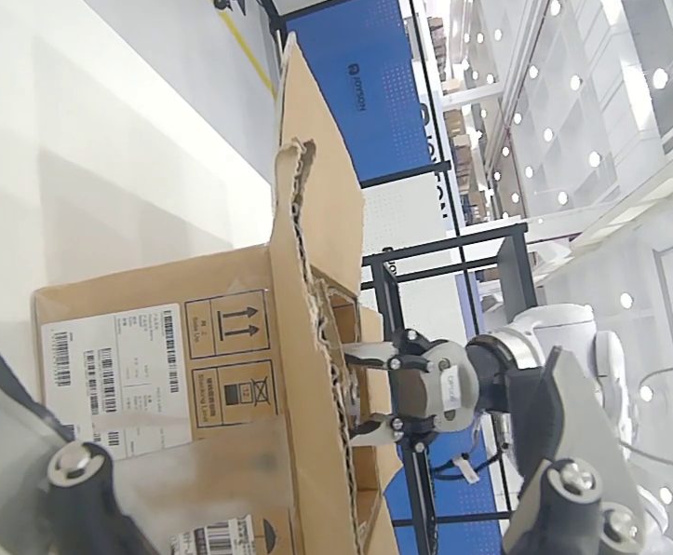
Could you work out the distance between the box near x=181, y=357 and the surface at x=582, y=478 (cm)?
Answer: 20.9 centimetres
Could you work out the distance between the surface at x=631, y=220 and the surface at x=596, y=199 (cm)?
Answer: 44.1 centimetres
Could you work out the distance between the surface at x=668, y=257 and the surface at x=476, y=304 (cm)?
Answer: 307.9 centimetres
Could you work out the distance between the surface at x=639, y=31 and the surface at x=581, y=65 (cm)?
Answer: 62.5 centimetres
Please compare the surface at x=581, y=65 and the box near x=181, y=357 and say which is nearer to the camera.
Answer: the box near x=181, y=357
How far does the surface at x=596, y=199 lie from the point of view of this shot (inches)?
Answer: 199.5 inches
